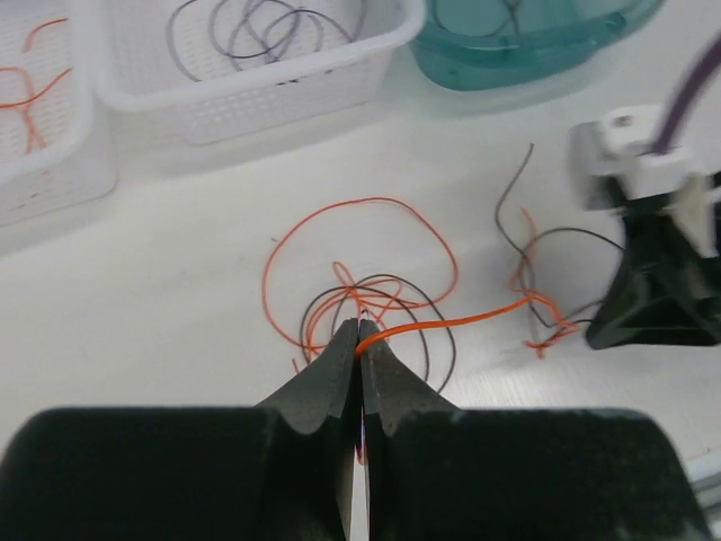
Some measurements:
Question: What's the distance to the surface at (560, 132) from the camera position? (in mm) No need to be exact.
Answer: 425

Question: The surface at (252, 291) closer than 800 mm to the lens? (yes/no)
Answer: yes

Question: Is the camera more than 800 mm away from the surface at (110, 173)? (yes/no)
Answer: no

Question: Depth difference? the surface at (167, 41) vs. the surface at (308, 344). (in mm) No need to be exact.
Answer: 97

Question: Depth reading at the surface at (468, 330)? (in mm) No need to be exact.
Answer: 364

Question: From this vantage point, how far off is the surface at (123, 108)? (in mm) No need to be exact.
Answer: 325

